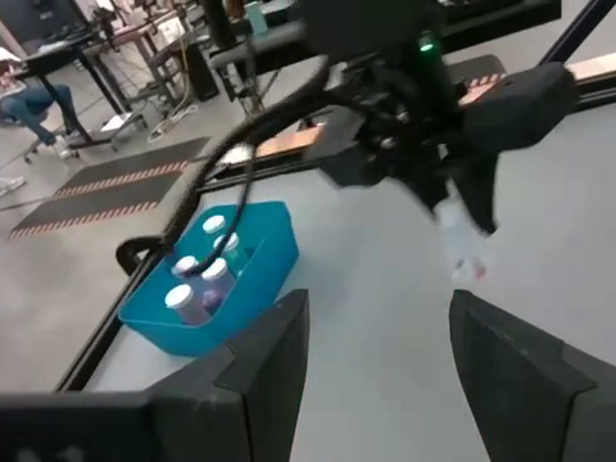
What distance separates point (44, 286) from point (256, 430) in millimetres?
2932

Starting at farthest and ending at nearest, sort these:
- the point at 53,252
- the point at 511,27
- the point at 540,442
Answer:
the point at 53,252, the point at 511,27, the point at 540,442

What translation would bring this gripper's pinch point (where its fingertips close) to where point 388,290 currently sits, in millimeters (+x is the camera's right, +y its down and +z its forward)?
(64, 41, 313)

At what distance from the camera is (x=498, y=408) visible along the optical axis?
0.08m

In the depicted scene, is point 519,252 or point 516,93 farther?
point 519,252

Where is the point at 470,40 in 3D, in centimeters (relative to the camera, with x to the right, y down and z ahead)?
(32.0, -37.5, 79.2)

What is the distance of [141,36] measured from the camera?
394.5 centimetres

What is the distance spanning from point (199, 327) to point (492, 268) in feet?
0.93

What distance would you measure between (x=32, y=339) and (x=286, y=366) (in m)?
2.56

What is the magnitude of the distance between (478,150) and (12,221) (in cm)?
419.0

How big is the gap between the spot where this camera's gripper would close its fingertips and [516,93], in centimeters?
18.1

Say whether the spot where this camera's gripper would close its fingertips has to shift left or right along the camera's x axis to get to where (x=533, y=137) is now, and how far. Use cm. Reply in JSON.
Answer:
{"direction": "right", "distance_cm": 10.5}

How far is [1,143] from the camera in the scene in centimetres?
490.0

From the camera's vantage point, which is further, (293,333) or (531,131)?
(531,131)

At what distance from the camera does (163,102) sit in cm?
429.9

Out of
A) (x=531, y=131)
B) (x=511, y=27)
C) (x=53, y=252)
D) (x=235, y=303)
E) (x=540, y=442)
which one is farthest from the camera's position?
(x=53, y=252)

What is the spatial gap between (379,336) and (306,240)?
189 millimetres

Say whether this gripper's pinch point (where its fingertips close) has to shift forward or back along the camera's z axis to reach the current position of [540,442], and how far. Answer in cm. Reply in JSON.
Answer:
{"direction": "back", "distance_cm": 4.6}

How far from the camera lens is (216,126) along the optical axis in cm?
367.9

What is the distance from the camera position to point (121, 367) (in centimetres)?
48.8

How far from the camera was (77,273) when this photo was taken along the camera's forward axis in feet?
8.32

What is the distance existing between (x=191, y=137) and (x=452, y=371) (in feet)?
11.98

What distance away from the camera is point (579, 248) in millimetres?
369

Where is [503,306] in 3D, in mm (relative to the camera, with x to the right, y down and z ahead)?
(175, 67, 357)

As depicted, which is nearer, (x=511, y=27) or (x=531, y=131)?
(x=531, y=131)

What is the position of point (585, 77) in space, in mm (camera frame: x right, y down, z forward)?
(389, -215, 548)

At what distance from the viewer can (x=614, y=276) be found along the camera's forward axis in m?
0.34
